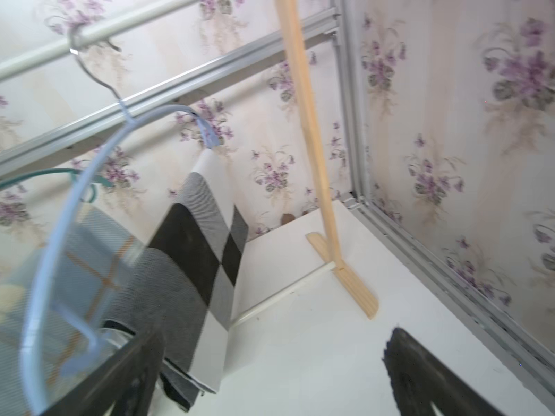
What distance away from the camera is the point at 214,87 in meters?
0.476

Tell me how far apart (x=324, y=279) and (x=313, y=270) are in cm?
2.6

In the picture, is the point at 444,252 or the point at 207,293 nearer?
the point at 207,293

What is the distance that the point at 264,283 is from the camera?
50.9 centimetres

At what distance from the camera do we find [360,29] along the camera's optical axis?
0.455m

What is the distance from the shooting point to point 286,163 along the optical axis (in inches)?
23.82

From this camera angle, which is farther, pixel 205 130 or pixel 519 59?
pixel 205 130

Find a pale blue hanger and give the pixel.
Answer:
(52, 251)

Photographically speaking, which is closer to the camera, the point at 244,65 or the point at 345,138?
the point at 244,65

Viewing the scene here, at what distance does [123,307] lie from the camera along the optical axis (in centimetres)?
21.6

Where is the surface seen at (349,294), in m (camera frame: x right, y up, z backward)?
(0.133, -0.148, -0.438)

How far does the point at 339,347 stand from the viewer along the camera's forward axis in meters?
0.378

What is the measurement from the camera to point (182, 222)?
299 mm

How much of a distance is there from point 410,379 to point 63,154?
0.625m

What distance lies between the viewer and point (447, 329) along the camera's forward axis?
0.358 metres

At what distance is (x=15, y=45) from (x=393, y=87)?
0.666 meters

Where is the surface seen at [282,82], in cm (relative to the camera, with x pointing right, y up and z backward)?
(1.0, 25.5, -50.9)

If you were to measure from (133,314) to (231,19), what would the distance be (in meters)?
0.476
